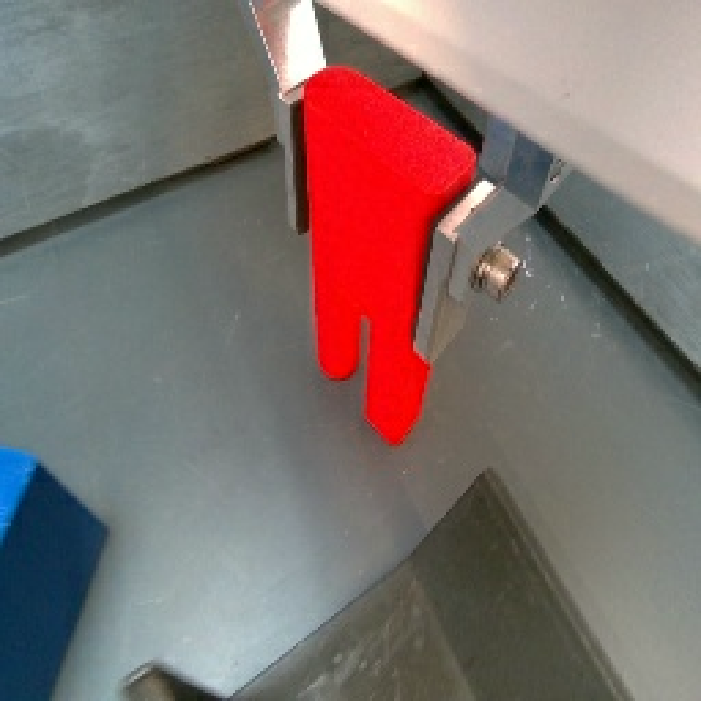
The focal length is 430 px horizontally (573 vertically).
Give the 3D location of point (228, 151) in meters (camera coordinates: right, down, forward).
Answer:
(-0.070, -0.093, 0.262)

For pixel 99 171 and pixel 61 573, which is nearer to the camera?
pixel 61 573

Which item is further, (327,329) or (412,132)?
(327,329)

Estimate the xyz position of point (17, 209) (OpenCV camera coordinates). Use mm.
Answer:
(-174, -58, 228)

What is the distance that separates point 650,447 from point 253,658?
0.176 meters

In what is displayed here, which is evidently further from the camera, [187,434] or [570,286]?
[570,286]

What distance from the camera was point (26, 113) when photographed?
0.224m

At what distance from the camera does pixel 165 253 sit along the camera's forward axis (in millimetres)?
235

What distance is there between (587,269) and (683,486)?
92mm

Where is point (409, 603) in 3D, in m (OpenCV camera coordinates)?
(0.024, 0.066, 0.151)

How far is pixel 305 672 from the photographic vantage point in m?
0.142

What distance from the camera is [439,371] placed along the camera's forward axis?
0.202m

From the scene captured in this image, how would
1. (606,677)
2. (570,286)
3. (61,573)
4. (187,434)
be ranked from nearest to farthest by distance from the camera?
(606,677), (61,573), (187,434), (570,286)

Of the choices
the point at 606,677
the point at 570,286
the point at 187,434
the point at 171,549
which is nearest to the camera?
the point at 606,677

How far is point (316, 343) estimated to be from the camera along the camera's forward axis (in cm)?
20.9

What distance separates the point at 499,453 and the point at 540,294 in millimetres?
77

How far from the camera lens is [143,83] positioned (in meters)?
0.241

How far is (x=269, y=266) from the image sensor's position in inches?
9.11

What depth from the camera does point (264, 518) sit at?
0.171m

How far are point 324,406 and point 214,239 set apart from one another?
0.103 meters

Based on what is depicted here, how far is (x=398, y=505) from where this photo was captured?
17.4 centimetres

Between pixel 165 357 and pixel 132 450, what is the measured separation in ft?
0.122

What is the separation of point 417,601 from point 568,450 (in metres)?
0.086
